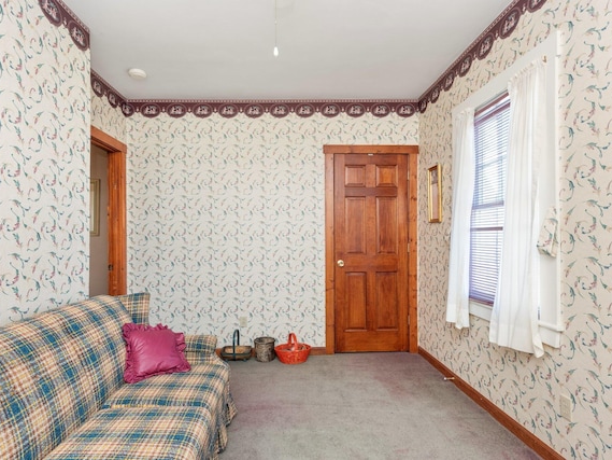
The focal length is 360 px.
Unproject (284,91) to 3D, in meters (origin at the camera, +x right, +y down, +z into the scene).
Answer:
(-0.22, -1.37, 3.59)

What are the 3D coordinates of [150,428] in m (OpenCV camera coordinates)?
(-0.67, 0.85, 1.54)

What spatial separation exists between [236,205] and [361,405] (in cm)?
224

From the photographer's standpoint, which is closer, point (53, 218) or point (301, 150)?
point (53, 218)

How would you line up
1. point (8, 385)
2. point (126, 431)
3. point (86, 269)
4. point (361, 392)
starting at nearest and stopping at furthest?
point (8, 385) → point (126, 431) → point (86, 269) → point (361, 392)

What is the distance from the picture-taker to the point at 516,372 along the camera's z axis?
2321 mm

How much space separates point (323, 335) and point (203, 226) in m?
1.72

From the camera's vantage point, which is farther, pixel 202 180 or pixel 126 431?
pixel 202 180

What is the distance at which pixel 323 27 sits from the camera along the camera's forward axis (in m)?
2.49

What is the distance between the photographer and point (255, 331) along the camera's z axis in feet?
12.6

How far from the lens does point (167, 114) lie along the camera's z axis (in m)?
3.79

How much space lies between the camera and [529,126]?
208 cm

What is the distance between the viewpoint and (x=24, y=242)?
1.85 m

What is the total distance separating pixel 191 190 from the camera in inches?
149

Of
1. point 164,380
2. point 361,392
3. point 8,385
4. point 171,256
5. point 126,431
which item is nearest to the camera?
point 8,385

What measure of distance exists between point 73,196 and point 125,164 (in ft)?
5.15

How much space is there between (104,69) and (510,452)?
13.2ft

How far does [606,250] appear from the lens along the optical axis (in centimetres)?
171

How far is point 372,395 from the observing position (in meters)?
2.86

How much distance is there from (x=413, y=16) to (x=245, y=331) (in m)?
3.14

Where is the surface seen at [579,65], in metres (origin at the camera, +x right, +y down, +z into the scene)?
(1.34, -0.81, 1.84)

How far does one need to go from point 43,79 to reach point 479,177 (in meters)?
2.92
